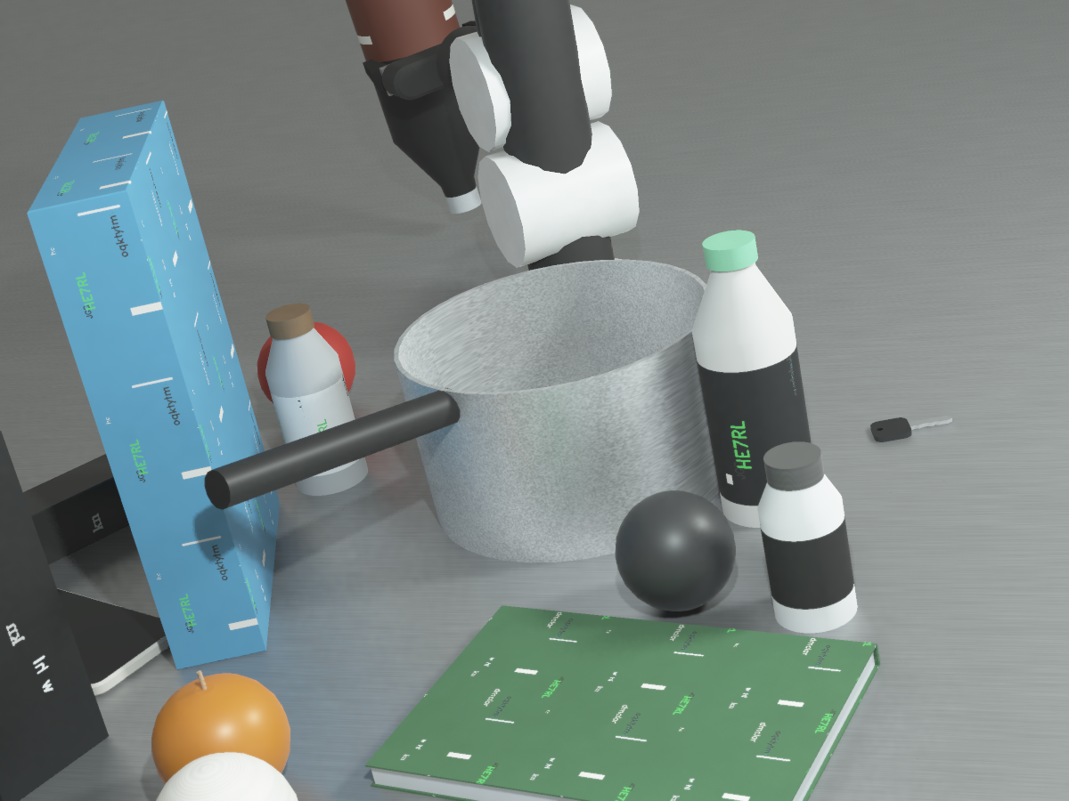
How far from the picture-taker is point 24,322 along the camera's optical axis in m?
1.686

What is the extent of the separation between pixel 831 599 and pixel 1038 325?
38.8 cm

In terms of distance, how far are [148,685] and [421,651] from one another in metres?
0.163

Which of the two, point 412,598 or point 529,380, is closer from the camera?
point 412,598

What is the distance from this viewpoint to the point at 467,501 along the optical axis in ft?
3.589

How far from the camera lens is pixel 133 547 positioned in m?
1.214

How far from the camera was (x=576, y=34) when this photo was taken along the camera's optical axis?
4.347 ft

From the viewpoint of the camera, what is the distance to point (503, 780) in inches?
34.45

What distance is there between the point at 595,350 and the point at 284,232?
63.4 centimetres

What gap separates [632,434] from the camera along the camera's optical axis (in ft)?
3.458

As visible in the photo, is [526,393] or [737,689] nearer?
[737,689]

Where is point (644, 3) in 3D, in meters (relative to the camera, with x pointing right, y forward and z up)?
(0.145, 2.379, 0.522)

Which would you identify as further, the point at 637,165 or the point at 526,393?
the point at 637,165

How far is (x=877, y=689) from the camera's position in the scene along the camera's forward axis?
90.6cm

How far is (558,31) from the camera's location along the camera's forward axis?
128.7 cm

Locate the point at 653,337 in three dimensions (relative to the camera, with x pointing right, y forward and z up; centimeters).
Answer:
(7.9, 120.7, 4.2)

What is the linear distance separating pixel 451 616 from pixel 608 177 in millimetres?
418
